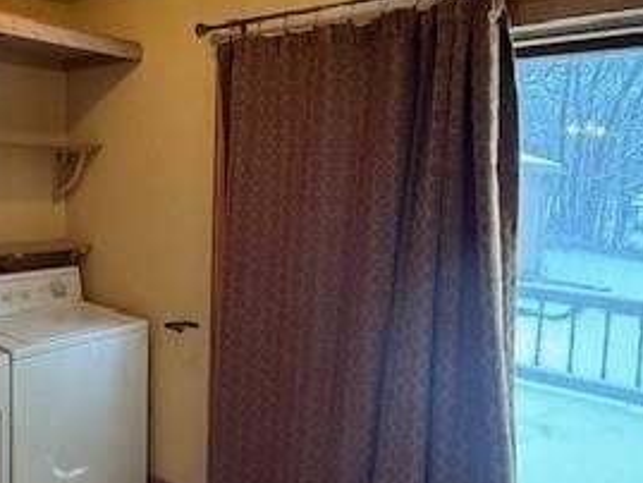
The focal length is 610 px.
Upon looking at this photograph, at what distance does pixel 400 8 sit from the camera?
6.09ft

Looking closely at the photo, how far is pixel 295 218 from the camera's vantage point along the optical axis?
81.2 inches

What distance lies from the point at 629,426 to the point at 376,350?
718mm

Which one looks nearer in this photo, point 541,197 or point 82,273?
point 541,197

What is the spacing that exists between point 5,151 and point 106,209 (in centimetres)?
53

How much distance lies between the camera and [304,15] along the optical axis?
6.87 feet

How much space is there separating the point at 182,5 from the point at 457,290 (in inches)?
62.2

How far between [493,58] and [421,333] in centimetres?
76

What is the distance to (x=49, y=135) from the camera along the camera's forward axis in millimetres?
2824

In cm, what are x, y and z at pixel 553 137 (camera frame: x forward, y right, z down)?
(190, 66, -31)

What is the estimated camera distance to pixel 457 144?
171 cm

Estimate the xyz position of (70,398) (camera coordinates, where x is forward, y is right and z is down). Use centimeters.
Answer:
(231, -99, 61)

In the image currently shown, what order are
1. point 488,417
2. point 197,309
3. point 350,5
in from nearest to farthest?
1. point 488,417
2. point 350,5
3. point 197,309

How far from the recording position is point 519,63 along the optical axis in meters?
1.91

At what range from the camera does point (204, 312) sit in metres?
2.46

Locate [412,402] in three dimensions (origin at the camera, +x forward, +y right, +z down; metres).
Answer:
(1.78, 0.23, 0.44)

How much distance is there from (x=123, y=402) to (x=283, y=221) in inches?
44.1

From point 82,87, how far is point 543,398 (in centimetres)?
233

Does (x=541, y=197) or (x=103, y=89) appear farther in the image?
(x=103, y=89)

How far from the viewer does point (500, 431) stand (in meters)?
1.69

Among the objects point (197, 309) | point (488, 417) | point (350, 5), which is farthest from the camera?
point (197, 309)

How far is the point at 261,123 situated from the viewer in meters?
2.12

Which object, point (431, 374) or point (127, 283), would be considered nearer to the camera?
point (431, 374)
